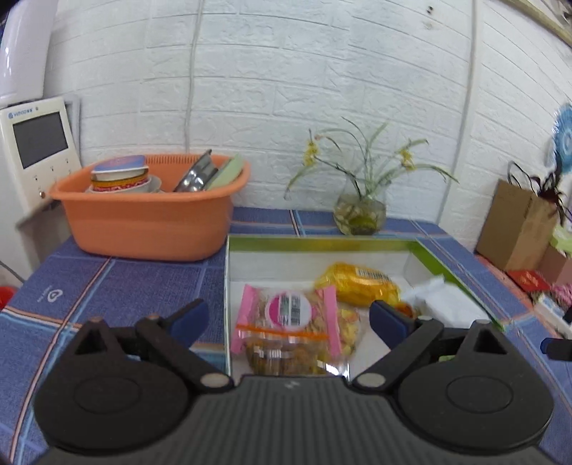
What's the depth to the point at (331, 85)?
47.1 centimeters.
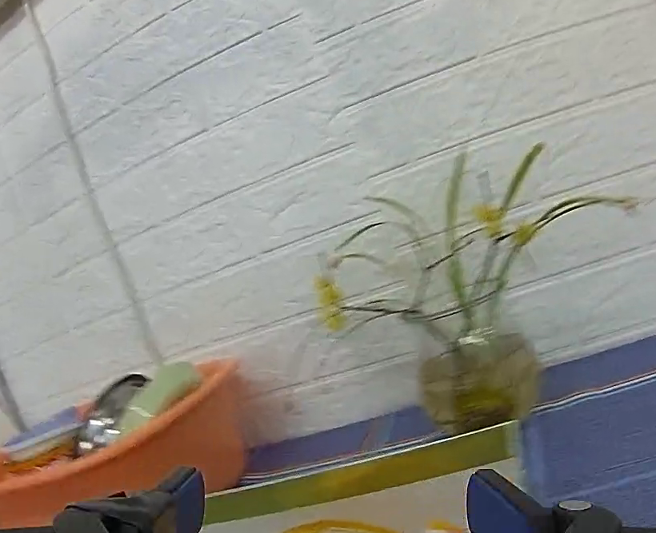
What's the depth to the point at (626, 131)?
49.6 centimeters.
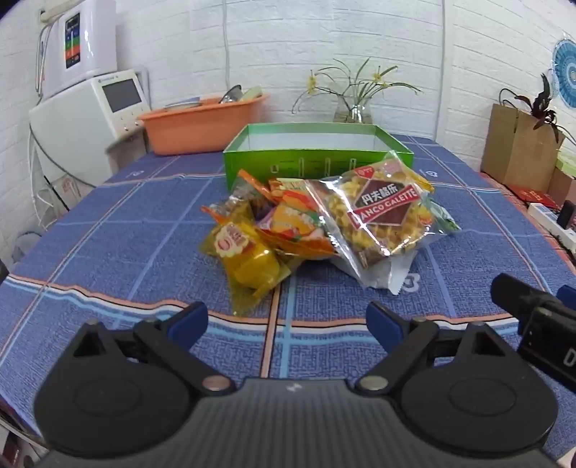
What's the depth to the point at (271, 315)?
20.7 centimeters.
